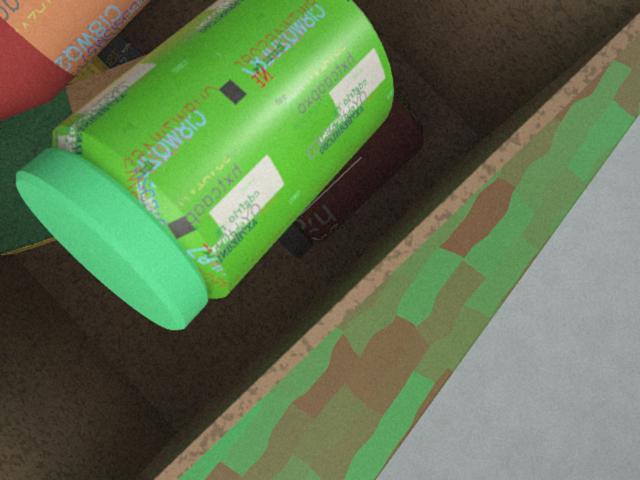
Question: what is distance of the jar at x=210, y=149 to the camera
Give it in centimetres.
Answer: Roughly 17.7 cm from the viewpoint.

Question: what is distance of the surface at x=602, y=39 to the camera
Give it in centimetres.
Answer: Roughly 23.5 cm from the viewpoint.

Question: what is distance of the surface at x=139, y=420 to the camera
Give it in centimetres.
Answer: Roughly 36.5 cm from the viewpoint.

